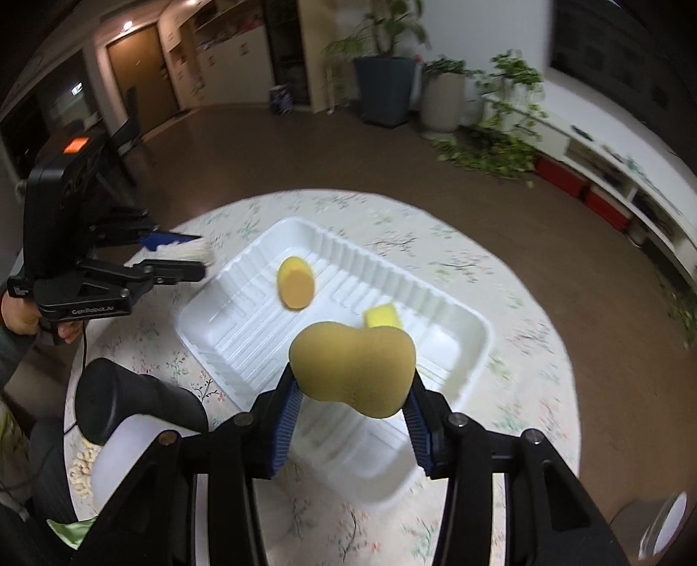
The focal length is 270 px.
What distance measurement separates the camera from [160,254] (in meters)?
0.17

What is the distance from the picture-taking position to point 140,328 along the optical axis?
0.894 ft

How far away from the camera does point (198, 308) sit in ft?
0.85

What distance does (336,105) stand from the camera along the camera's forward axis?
1.84 meters

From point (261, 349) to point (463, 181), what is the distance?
4.285ft

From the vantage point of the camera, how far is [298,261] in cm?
26.4

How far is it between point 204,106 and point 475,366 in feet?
14.74

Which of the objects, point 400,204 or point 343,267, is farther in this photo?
point 400,204

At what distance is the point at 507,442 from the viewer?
0.07 m

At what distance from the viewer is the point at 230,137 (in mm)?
1779

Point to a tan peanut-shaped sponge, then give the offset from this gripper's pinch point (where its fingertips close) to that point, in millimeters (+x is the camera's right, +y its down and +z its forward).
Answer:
(353, 365), offset (0, -14, -34)

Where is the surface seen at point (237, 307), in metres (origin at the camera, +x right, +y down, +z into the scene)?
(-0.125, 0.006, 0.280)

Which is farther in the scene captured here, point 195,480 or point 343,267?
point 343,267

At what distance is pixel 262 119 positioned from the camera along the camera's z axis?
193.8 centimetres

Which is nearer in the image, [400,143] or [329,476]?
[329,476]

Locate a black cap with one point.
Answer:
(130,413)

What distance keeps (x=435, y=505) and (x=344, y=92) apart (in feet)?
8.26

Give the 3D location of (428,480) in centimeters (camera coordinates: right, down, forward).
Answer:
(6.5, 14.7, 17.9)

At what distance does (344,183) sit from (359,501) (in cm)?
126.5
